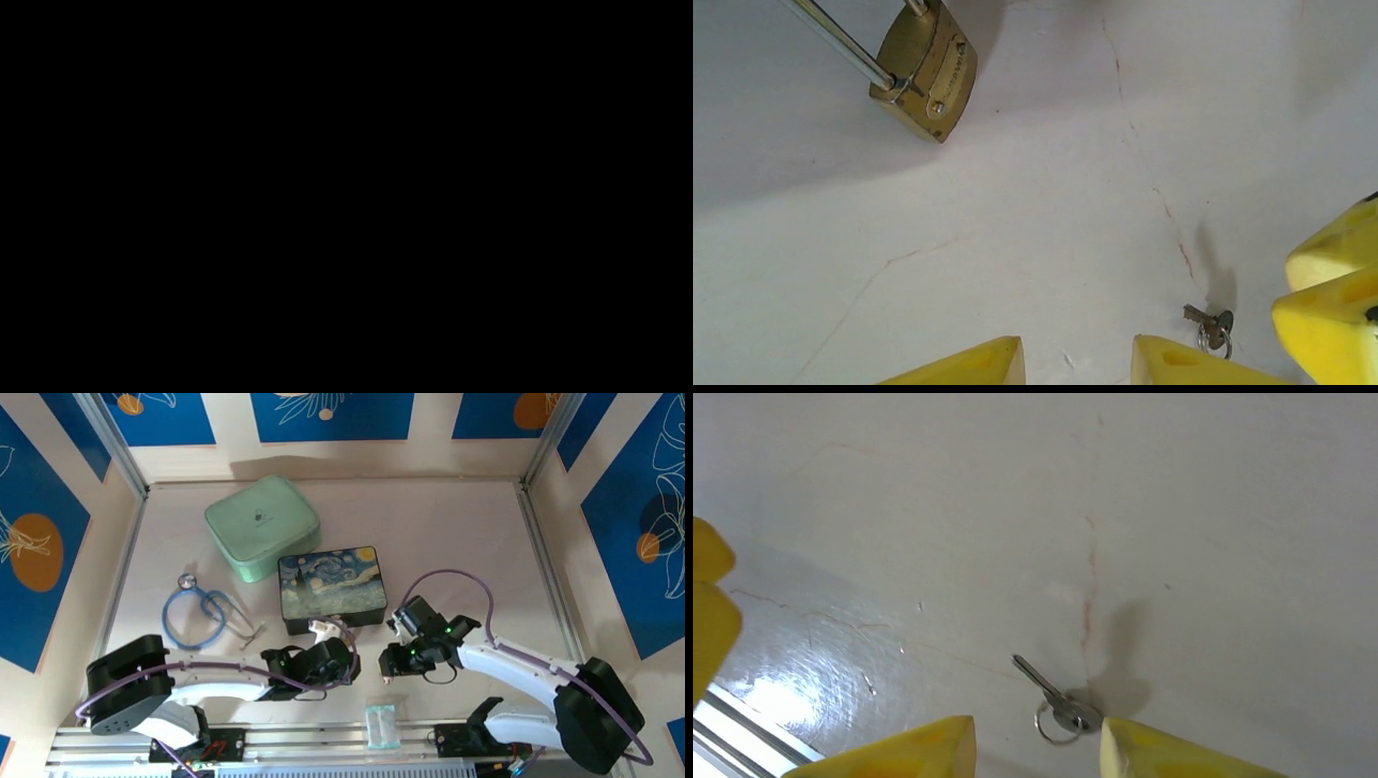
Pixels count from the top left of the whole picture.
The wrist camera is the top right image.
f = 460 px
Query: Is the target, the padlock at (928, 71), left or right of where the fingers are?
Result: With respect to the fingers, the padlock at (928, 71) is located on the left.
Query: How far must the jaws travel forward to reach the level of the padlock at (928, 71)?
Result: Measured along the approach axis, the fingertips are short of the padlock at (928, 71) by 44 mm.
